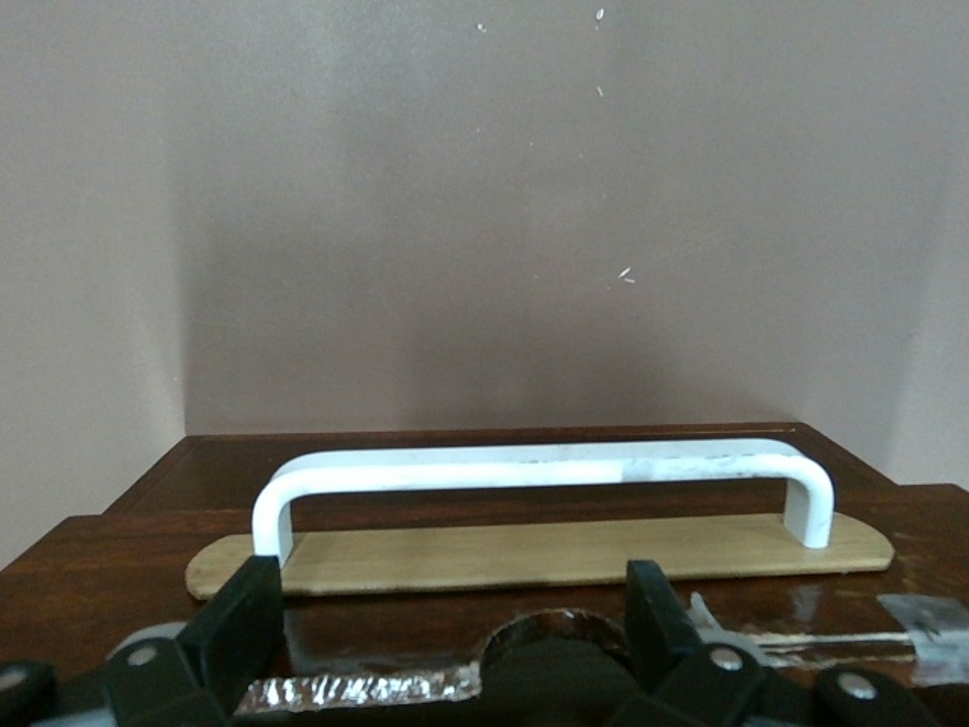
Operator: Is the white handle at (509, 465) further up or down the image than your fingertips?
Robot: Up.
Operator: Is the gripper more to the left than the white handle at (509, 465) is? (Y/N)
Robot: Y.
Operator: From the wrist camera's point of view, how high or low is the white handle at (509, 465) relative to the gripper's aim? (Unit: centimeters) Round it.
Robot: Up 4 centimetres.
